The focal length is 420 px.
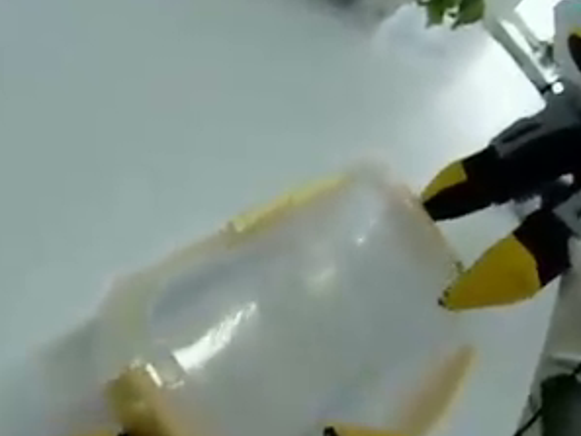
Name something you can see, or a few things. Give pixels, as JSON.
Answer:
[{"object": "clear plastic food container", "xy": [274, 317]}]

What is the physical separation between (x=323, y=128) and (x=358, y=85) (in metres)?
0.120

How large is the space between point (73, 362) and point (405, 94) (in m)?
0.476

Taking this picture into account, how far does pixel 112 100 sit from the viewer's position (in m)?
0.238

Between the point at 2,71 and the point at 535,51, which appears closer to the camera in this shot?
the point at 2,71

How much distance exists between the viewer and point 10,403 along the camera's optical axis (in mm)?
129

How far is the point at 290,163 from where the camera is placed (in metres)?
0.300

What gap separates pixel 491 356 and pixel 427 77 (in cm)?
43.0

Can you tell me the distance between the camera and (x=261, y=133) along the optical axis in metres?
0.299

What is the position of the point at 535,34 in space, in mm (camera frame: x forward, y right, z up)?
(3950, 2966, 2160)

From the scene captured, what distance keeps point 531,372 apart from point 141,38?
0.488 meters

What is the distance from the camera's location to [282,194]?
0.917ft

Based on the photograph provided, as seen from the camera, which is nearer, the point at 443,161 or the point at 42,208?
the point at 42,208

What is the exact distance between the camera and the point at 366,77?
461 millimetres

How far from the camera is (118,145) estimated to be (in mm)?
224

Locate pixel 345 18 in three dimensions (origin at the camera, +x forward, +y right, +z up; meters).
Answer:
(0.536, 0.084, 0.279)

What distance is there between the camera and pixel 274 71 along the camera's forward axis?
35.5cm

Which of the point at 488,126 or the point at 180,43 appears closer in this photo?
the point at 180,43
